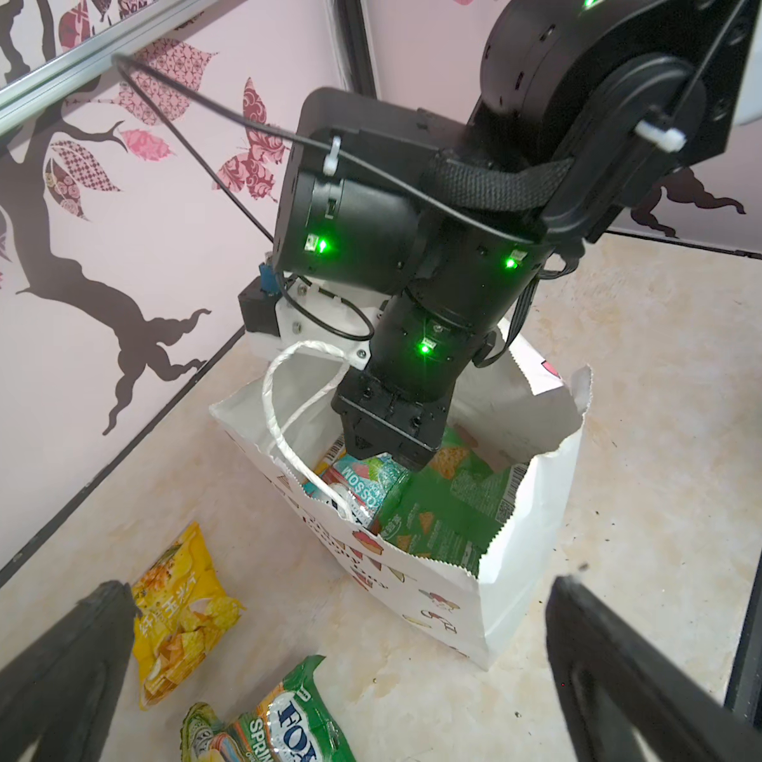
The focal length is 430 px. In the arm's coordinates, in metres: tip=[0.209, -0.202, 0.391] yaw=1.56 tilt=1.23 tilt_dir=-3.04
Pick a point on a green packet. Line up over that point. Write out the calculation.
Green packet: at (286, 731)
Spot straight below the gripper: (462, 738)
Offset right in the image: about -0.139 m
Offset up in the image: about 0.004 m
Image right, in the arm's axes = (cos(yaw), sin(yaw)) = (cos(1.56), sin(1.56)) = (0.011, 1.000)
Image up, in the arm's axes = (-sin(yaw), cos(yaw)) = (-1.000, 0.011)
Move = offset right * image right + offset up * image up = -0.139 * (0.011, 1.000) + 0.004 * (-1.000, 0.011) = (-0.006, -0.139) m
Goal = tip + move = (0.209, -0.202) + (-0.006, -0.139) = (0.203, -0.341) m
Length of the move = sqrt((-0.006)^2 + (-0.139)^2) = 0.139 m
Lined up before the move (within 0.02 m)? 0.139 >= 0.02, so no
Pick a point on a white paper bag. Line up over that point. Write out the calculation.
White paper bag: at (528, 392)
Spot straight below the gripper: (462, 738)
Offset right in the image: about 0.094 m
Offset up in the image: about 0.155 m
Image right, in the arm's axes = (cos(yaw), sin(yaw)) = (cos(1.56), sin(1.56)) = (0.011, 1.000)
Image up, in the arm's axes = (-sin(yaw), cos(yaw)) = (-1.000, 0.011)
Move = offset right * image right + offset up * image up = 0.094 * (0.011, 1.000) + 0.155 * (-1.000, 0.011) = (-0.154, 0.096) m
Goal = tip + move = (0.209, -0.202) + (-0.154, 0.096) = (0.055, -0.106) m
Length of the move = sqrt((-0.154)^2 + 0.096^2) = 0.181 m
Lined up before the move (within 0.02 m)? 0.181 >= 0.02, so no
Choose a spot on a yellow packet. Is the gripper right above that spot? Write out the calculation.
Yellow packet: at (189, 612)
Spot straight below the gripper: (462, 738)
Offset right in the image: about -0.261 m
Offset up in the image: about 0.102 m
Image right, in the arm's axes = (cos(yaw), sin(yaw)) = (cos(1.56), sin(1.56)) = (0.011, 1.000)
Image up, in the arm's axes = (-sin(yaw), cos(yaw)) = (-1.000, 0.011)
Move = offset right * image right + offset up * image up = -0.261 * (0.011, 1.000) + 0.102 * (-1.000, 0.011) = (-0.105, -0.260) m
Goal = tip + move = (0.209, -0.202) + (-0.105, -0.260) = (0.104, -0.462) m
Length of the move = sqrt((-0.105)^2 + (-0.260)^2) = 0.280 m
Lined up (within 0.02 m)? 0.280 >= 0.02, so no
